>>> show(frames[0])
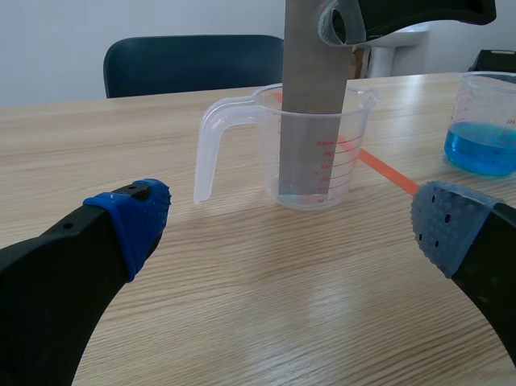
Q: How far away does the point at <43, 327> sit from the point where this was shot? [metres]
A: Somewhere near 0.063 m.
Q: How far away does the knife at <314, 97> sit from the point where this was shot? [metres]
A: The camera is 0.225 m from the knife at <314, 97>.
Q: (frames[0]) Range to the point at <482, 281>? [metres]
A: I'd say 0.083 m.
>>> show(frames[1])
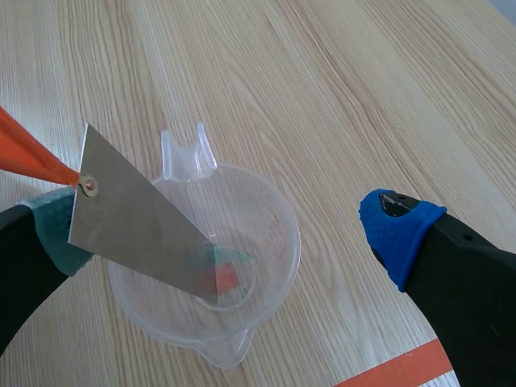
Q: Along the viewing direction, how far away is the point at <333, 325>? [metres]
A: The point at <333, 325> sits about 0.222 m away.
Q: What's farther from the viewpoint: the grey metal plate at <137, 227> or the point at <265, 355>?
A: The point at <265, 355> is the farther one.
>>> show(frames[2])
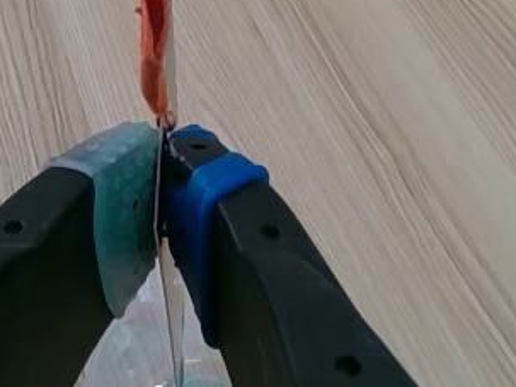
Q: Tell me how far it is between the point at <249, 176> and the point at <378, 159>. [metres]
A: Best guess: 0.349 m.
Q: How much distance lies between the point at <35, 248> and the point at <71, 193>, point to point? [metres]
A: approx 0.013 m
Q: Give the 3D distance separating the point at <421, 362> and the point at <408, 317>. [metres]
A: Somewhere around 0.025 m.
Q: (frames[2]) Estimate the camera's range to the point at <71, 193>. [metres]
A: I'd estimate 0.095 m.
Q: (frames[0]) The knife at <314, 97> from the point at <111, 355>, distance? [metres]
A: It's about 0.200 m.
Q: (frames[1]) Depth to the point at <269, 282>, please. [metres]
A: 0.233 m.
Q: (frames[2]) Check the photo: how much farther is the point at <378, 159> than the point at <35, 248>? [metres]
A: That's about 0.358 m.
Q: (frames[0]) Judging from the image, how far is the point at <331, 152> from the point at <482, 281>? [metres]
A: Best guess: 0.159 m.
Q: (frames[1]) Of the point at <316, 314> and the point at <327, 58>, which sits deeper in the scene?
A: I'd go with the point at <327, 58>.
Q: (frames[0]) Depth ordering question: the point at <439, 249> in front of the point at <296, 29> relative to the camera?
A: yes
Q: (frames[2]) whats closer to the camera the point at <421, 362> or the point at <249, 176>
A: The point at <249, 176> is in front.
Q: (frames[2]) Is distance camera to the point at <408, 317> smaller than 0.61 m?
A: yes
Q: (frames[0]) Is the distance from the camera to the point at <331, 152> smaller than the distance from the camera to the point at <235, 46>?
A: yes
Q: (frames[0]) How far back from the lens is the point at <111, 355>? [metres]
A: It's roughly 0.155 m from the lens.
